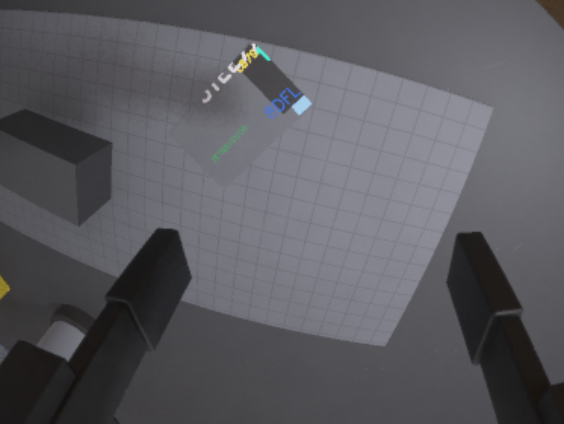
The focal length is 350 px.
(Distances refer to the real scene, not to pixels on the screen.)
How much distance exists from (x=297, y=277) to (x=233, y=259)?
0.168 feet

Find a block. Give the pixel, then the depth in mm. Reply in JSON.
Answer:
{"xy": [52, 164], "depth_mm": 205}

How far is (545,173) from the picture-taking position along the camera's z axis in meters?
0.198

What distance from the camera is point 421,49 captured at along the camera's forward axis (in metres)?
0.176

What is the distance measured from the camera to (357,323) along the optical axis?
11.31 inches

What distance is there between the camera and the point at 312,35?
0.604 feet

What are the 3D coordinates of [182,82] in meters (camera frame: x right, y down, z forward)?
(-0.067, -0.081, 0.209)

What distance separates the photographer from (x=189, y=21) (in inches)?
7.51

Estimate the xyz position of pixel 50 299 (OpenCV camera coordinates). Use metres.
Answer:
(-0.292, 0.116, 0.366)

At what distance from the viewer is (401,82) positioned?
0.187 m

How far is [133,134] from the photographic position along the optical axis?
0.233 metres

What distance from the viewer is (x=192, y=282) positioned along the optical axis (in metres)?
0.293
